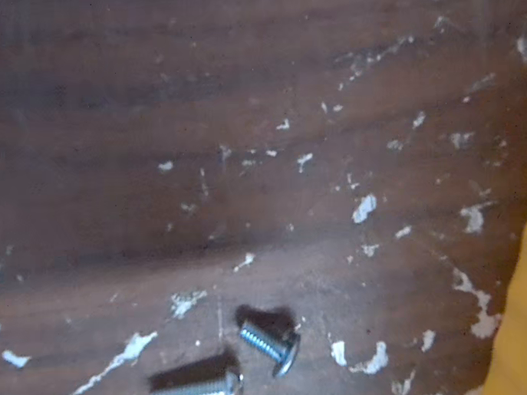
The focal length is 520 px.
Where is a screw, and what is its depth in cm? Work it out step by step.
Position in the image: (225, 388)
Opposite edges: (153, 391), (241, 387)
Size in the image = √((241 − 153)² + (391 − 387)²) = 88 px
Physical size ≈ 2.2 cm
Depth = focal length × physical size ÷ size in the image = 520 × 2.2 ÷ 88 = 13.0 cm
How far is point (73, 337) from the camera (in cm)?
12.8
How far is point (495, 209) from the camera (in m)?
0.14
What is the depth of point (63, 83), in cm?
11.4
